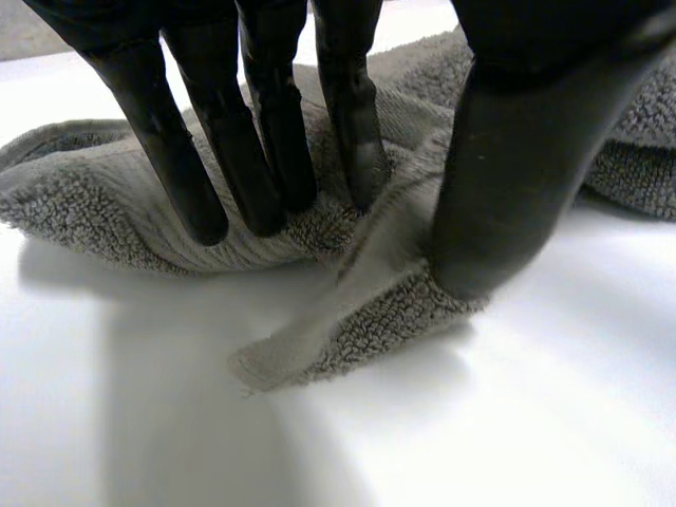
Q: Is pixel x=63, y=71 more than 1100 mm from where the picture was taken?
Options: Yes | No
A: No
Q: Estimate the camera's range to pixel x=67, y=80.
Options: 104 mm | 494 mm | 226 mm
A: 494 mm
Q: Measure pixel x=63, y=71 to pixel x=67, y=80, straight line.
Options: 20 mm | 70 mm | 11 mm | 37 mm
A: 37 mm
